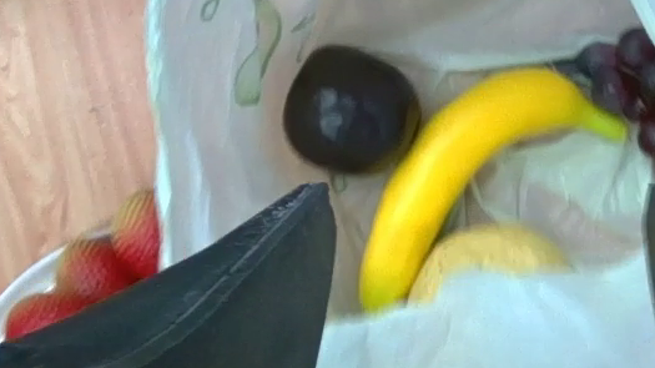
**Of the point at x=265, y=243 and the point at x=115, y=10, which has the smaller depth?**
the point at x=265, y=243

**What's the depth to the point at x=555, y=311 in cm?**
26.7cm

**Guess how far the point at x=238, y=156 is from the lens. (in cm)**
33.2cm

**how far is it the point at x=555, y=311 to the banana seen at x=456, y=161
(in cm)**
12.4cm

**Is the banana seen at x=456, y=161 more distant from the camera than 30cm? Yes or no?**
yes

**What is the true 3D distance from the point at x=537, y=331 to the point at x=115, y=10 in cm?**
27.7cm

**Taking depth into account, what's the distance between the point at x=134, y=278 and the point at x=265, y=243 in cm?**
29.2cm

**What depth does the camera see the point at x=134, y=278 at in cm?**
39.7cm

